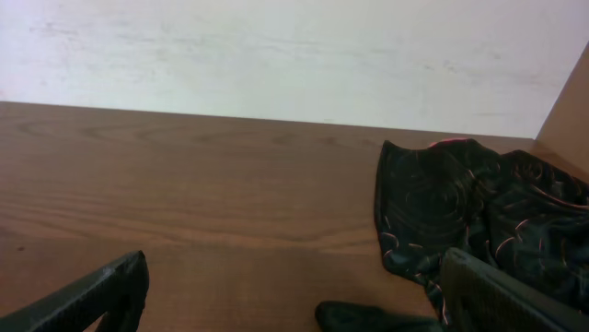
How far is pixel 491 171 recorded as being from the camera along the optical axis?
41.6cm

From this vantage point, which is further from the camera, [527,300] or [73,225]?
[73,225]

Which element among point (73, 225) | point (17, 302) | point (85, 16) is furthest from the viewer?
point (85, 16)

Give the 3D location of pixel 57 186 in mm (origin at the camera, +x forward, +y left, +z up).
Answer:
(375, 297, -28)

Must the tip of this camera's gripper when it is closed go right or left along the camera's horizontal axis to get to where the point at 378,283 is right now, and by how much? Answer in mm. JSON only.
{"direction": "right", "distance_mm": 85}

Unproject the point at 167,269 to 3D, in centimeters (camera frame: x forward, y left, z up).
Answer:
(28.4, 11.9, -10.0)

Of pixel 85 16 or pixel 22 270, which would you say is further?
pixel 85 16

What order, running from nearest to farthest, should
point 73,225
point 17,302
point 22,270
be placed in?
point 17,302, point 22,270, point 73,225

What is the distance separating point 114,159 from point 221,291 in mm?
289

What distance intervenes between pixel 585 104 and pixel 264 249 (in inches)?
24.17

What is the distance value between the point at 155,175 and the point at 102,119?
0.23 m

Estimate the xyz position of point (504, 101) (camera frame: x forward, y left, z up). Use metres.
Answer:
(0.569, -0.410, 0.120)

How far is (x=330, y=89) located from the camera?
0.56 metres

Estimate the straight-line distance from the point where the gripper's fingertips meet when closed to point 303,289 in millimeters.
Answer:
201

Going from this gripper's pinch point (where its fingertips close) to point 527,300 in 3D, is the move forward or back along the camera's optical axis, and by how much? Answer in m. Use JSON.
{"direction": "back", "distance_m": 0.030}

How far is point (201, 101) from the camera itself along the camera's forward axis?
1.914 ft

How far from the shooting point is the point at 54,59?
0.55 m

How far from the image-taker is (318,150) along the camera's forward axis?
0.51 m

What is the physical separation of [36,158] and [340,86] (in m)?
0.50

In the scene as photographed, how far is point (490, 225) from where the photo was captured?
0.35 m

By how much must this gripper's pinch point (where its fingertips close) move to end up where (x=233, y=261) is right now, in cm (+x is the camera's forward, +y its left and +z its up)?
(20.4, 5.8, -6.2)

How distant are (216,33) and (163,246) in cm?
37.7

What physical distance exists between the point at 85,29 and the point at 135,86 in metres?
0.12

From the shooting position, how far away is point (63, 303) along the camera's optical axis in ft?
0.21

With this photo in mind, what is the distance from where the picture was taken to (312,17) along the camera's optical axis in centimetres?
50.1

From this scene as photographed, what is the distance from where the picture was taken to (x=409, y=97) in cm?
56.8

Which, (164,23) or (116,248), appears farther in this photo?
(164,23)
